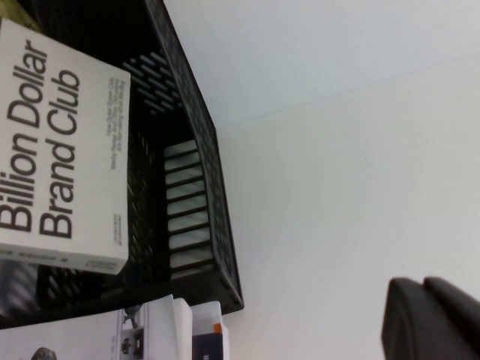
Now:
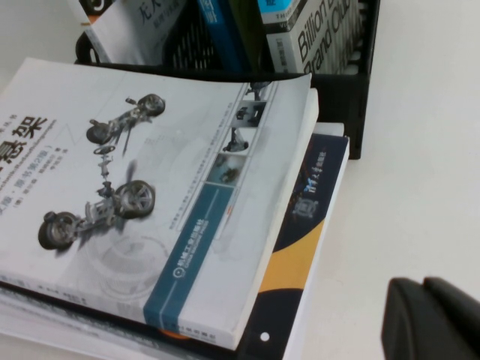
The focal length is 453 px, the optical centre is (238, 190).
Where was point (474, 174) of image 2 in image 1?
[335, 292]
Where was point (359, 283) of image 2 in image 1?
out of view
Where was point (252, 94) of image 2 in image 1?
[129, 321]
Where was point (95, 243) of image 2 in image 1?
out of view
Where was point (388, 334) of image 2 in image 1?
on the gripper
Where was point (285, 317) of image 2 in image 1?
out of view
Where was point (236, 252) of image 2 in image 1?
out of view
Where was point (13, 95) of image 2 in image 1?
out of view
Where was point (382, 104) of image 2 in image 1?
[247, 243]
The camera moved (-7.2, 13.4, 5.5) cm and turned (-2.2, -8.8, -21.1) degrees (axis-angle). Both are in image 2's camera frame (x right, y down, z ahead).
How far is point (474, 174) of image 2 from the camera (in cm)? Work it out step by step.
Match in image 1: (335, 292)
Lens distortion: small
Corrected for the turn = (335, 292) rotated by (2.2, 8.8, 21.1) degrees = (366, 320)
Shift in y = 320 - 174 = 146 px
Pixels from centre = 320 - 190 = 130 px
Depth = (focal length * move down - pixels from centre * move ahead) / shift = (453 * 13.4 - 130 * 5.5) / 146 = (6070.2 - 715) / 146 = 5355.2 / 146 = 36.7 cm
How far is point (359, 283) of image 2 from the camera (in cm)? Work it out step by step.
Match in image 1: out of view, so can't triangulate
Depth: about 33.0 cm
